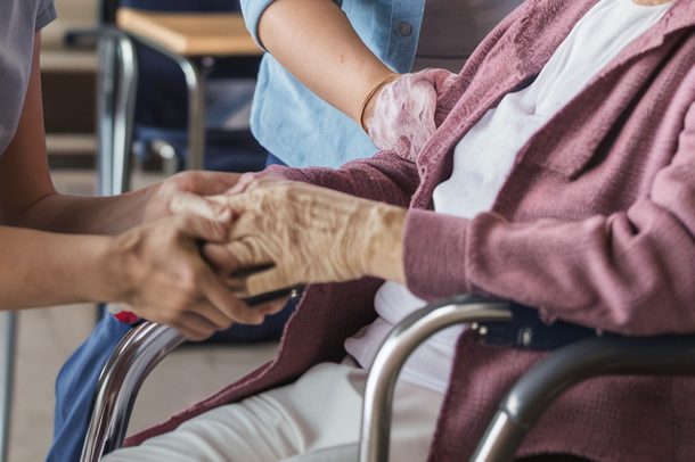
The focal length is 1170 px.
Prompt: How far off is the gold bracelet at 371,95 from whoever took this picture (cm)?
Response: 110.5 cm.

